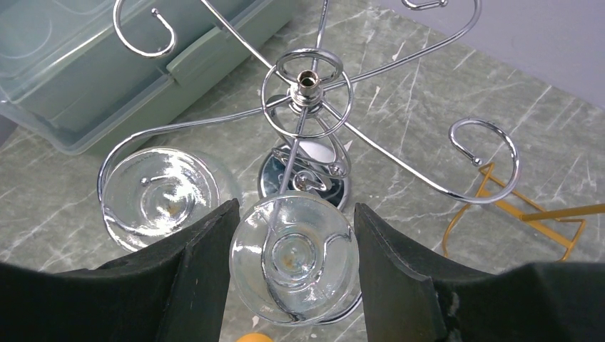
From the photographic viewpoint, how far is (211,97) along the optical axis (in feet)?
1.751

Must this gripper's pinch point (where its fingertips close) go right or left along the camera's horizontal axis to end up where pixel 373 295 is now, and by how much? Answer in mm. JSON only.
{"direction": "right", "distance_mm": 27}

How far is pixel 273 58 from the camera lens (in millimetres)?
555

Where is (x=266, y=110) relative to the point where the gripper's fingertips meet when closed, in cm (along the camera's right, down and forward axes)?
(-2.0, -5.5, 4.1)

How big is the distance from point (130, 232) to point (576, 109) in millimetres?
709

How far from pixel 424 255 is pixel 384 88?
0.504 m

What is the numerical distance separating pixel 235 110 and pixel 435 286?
1.687ft

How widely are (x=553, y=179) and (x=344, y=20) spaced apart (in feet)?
1.508

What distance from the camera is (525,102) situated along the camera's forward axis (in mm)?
550

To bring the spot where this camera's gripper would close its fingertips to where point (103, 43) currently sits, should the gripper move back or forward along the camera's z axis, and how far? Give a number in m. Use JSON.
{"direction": "forward", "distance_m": 0.185}

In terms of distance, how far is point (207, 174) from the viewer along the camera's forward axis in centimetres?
15.9

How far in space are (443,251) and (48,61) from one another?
22.16 inches

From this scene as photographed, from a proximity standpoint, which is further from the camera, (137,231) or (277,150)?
(277,150)

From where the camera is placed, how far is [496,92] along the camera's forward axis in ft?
1.813

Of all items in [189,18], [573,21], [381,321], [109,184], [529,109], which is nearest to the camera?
[381,321]

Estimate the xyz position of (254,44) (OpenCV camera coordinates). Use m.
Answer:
(-0.091, -0.212, 0.522)

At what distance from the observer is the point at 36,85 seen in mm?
317

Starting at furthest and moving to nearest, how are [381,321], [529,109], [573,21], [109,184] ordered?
[529,109], [573,21], [109,184], [381,321]

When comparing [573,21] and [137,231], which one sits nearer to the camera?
[137,231]

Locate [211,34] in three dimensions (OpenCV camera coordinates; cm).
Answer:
(-12.8, -17.9, 40.7)

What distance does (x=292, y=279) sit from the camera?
124mm

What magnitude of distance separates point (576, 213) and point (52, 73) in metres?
0.604

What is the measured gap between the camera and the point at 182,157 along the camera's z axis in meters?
0.158

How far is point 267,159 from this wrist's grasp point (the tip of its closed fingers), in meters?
0.357

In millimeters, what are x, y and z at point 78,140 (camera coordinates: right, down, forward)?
(-295, -37, 394)

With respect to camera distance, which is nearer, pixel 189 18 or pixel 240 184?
pixel 189 18

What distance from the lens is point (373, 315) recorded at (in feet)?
0.327
